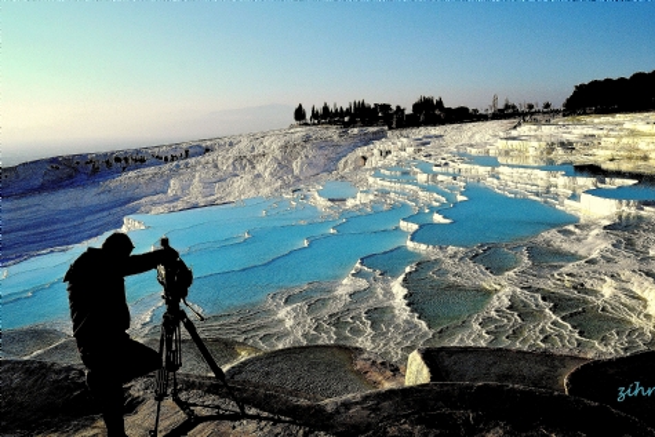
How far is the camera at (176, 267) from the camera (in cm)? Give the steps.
Endpoints: (161, 238), (185, 303)
Actual size ~ 35.7 cm
Size in pixels = sqrt((185 - 161)**2 + (303 - 238)**2) = 69 px
Focal length ~ 490 px
Depth = focal length * actual size / size in pixels = 490 * 35.7 / 69 = 253.5 cm
